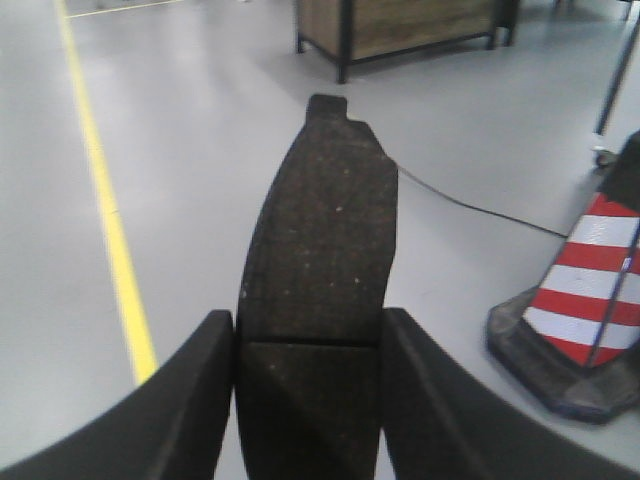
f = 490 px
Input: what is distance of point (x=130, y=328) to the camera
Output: Roughly 143.5 cm
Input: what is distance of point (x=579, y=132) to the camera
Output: Roughly 229.9 cm
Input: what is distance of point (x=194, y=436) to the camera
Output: Roughly 8.3 cm
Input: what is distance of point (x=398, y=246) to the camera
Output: Roughly 168.3 cm
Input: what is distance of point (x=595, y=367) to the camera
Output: Roughly 116.8 cm
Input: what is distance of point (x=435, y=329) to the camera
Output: Roughly 139.0 cm
